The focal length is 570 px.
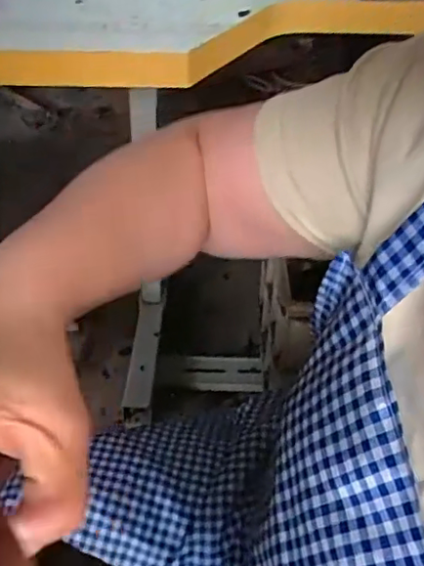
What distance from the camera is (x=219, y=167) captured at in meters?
0.389

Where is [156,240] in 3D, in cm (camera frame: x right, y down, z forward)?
(-3.5, -2.7, 36.0)

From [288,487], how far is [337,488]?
4.4 centimetres

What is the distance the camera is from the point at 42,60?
54.9 cm

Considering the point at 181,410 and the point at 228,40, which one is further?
the point at 181,410

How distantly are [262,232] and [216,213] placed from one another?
3.3 centimetres

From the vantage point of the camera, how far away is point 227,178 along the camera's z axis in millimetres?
389

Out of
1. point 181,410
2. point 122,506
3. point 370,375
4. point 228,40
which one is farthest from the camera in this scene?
point 181,410

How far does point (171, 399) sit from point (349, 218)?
90.8 cm

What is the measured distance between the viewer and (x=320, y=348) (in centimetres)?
30.9

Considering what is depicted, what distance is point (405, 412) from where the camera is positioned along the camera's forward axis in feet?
0.785

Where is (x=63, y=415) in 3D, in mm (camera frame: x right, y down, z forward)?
(-54, 48, 209)

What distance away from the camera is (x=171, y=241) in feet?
1.211

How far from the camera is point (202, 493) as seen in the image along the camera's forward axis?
1.676 feet

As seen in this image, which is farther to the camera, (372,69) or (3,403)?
(372,69)

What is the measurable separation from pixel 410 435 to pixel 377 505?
36 mm

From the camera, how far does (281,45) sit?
64.6 cm

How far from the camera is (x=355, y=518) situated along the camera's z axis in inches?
10.07

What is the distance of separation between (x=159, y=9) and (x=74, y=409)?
1.758ft

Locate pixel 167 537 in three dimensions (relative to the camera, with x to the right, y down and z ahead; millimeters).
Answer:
(-38, 213, 492)

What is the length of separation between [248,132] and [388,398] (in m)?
0.216

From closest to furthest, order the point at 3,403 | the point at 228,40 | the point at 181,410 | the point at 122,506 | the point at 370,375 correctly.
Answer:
1. the point at 3,403
2. the point at 370,375
3. the point at 122,506
4. the point at 228,40
5. the point at 181,410

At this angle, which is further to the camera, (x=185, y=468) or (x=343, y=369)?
(x=185, y=468)
